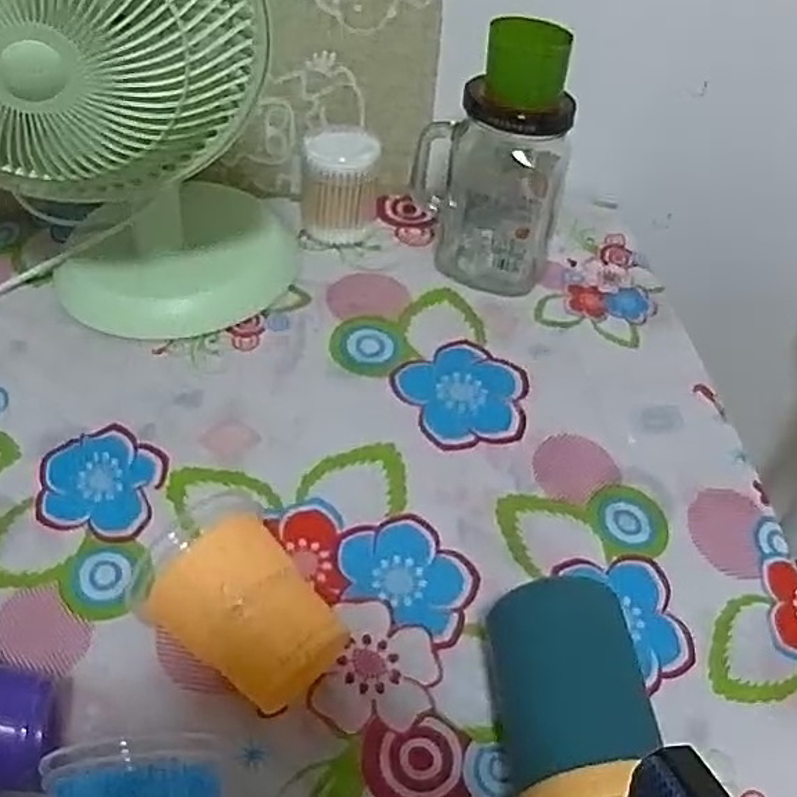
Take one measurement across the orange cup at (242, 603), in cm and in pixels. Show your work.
True span ≈ 6.0 cm
Opposite edges: (197, 658), (285, 552)
Span in pixels = √((285 − 197)² + (658 − 552)²) = 138 px
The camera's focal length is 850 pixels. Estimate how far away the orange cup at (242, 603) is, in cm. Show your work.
Distance = focal length × true span / span in pixels = 850 × 6.0 / 138 = 37.0 cm
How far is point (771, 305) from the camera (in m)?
0.768
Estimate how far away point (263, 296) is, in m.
0.559
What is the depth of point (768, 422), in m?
0.905
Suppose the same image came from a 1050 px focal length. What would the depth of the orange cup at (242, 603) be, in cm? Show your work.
Distance = focal length × true span / span in pixels = 1050 × 6.0 / 138 = 45.7 cm
